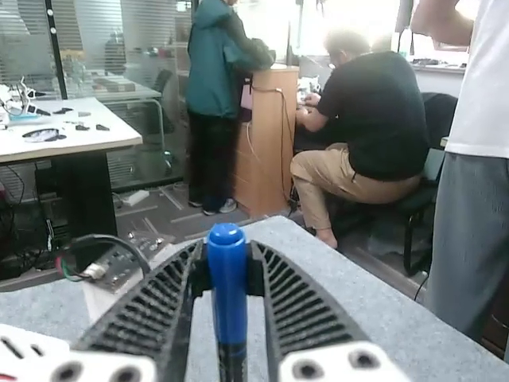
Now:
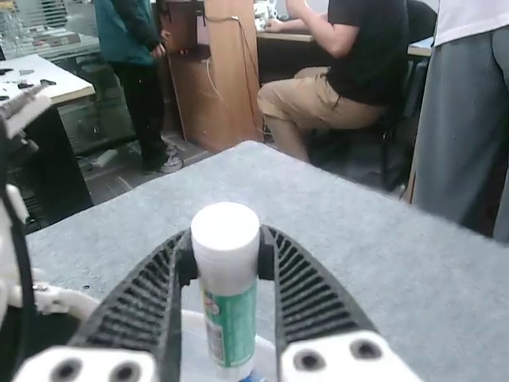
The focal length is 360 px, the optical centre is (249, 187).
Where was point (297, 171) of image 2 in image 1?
[322, 254]
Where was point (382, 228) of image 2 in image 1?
[401, 330]
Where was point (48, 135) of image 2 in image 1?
[93, 175]
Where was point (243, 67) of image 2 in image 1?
[280, 133]
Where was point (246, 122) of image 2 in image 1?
[275, 183]
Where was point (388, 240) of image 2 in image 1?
[405, 344]
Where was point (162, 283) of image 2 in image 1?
on the gripper
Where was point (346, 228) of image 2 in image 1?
[365, 324]
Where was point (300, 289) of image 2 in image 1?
on the gripper
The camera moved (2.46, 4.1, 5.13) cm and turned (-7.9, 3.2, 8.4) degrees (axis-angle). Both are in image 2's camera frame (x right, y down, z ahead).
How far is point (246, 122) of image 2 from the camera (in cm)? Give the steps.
In image 1: (275, 183)
Lens distortion: small
Corrected for the turn = (275, 183) rotated by (7.9, -3.2, -8.4) degrees = (251, 131)
Shift in y = 131 − 122 = 9 px, too small to triangulate
Depth by eye ≈ 191.6 cm
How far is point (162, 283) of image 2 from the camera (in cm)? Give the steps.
In image 1: it moves with the camera, so can't triangulate
Depth by eye ≈ 10.0 cm
